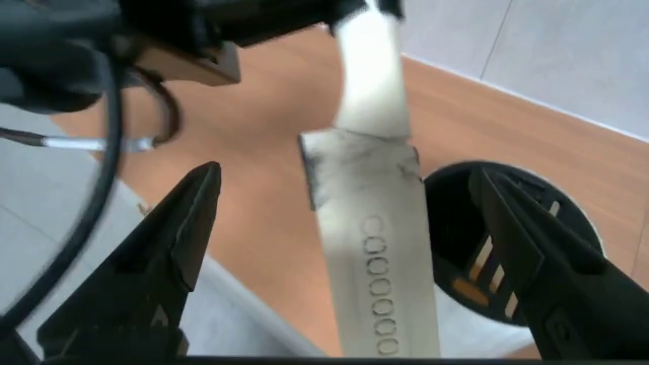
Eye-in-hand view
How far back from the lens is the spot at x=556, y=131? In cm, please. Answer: 61.1 cm
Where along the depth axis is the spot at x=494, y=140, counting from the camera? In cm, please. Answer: 60.7 cm
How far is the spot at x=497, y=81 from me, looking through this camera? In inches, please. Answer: 27.2 in
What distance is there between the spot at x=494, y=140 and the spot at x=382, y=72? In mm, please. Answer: 566 mm
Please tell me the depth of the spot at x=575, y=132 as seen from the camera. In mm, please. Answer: 606 mm
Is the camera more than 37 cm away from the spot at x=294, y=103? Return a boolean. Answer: True
